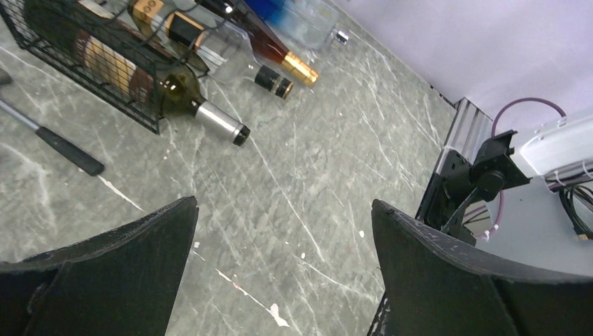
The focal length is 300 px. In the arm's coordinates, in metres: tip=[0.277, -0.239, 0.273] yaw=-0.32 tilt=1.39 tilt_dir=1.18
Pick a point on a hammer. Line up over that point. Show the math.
Hammer: at (70, 152)
Spot straight below the gripper: (212, 277)
Error right in the picture: about -0.182 m
Error up in the picture: about 0.123 m
Picture right, in the arm's axes = (cos(yaw), sin(yaw)) = (cos(-0.32), sin(-0.32)) = (0.949, -0.315)
Picture up, in the arm's axes = (-sin(yaw), cos(yaw)) = (0.315, 0.949)
Move = error right * picture right + error up * picture up = -0.182 * (0.949, -0.315) + 0.123 * (0.315, 0.949) = (-0.134, 0.174) m
Goal = tip + move = (0.277, -0.239) + (-0.134, 0.174) = (0.143, -0.065) m
Length of the move = sqrt((-0.134)^2 + 0.174^2) = 0.220 m
Lined up before moving (within 0.02 m)? 0.220 >= 0.02, so no
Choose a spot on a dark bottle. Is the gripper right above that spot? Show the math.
Dark bottle: at (173, 94)
Spot straight below the gripper: (212, 277)
Error right in the picture: about -0.084 m
Error up in the picture: about 0.197 m
Picture right, in the arm's axes = (cos(yaw), sin(yaw)) = (cos(-0.32), sin(-0.32)) = (0.949, -0.315)
Picture up, in the arm's axes = (-sin(yaw), cos(yaw)) = (0.315, 0.949)
Move = error right * picture right + error up * picture up = -0.084 * (0.949, -0.315) + 0.197 * (0.315, 0.949) = (-0.018, 0.213) m
Goal = tip + move = (0.277, -0.239) + (-0.018, 0.213) = (0.259, -0.026) m
Length of the move = sqrt((-0.018)^2 + 0.213^2) = 0.214 m
Lined up (within 0.02 m)? 0.214 >= 0.02, so no
